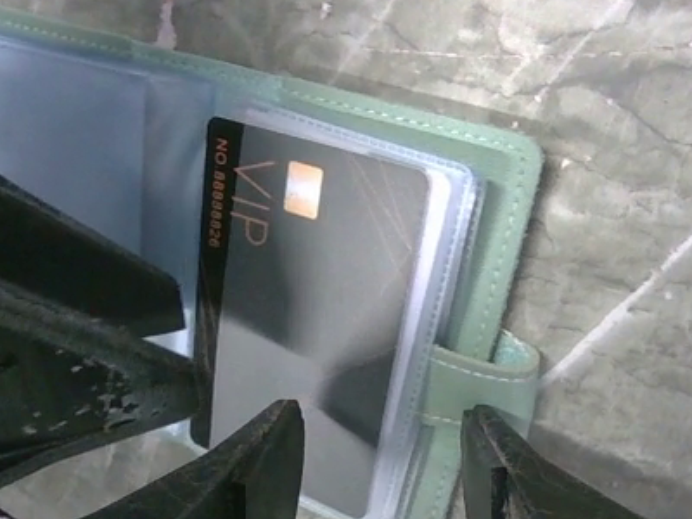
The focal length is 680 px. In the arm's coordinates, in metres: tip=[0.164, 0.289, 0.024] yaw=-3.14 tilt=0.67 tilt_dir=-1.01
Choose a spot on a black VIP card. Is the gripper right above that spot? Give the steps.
Black VIP card: pixel (317, 307)
Where the gripper would land: (396, 409)
Error right in the image ~ -0.019 m
Error up in the image ~ 0.021 m
Image right, in the arm's axes = (cos(yaw), sin(yaw)) = (cos(-3.14), sin(-3.14)) = (-1.000, -0.002)
Image up, in the arm's axes = (-sin(yaw), cos(yaw)) = (0.002, -1.000)
Move = error right * image right + error up * image up = -0.019 * (-1.000, -0.002) + 0.021 * (0.002, -1.000) = (0.019, -0.021) m
Target = tip + move = (0.164, 0.289) + (0.019, -0.021) = (0.183, 0.268) m
Length of the move = sqrt(0.019**2 + (-0.021)**2) = 0.028 m
Lined up (within 0.02 m)? 0.028 >= 0.02, so no
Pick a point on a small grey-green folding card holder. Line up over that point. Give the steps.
Small grey-green folding card holder: pixel (507, 255)
Where the gripper would land: (396, 409)
Error right in the image ~ 0.020 m
Error up in the image ~ 0.034 m
Image right, in the arm's axes = (cos(yaw), sin(yaw)) = (cos(-3.14), sin(-3.14)) = (-1.000, -0.002)
Image up, in the arm's axes = (-sin(yaw), cos(yaw)) = (0.002, -1.000)
Move = error right * image right + error up * image up = 0.020 * (-1.000, -0.002) + 0.034 * (0.002, -1.000) = (-0.020, -0.034) m
Target = tip + move = (0.164, 0.289) + (-0.020, -0.034) = (0.144, 0.255) m
Length of the move = sqrt((-0.020)**2 + (-0.034)**2) = 0.039 m
Lined up already (within 0.02 m)? 0.039 >= 0.02, so no
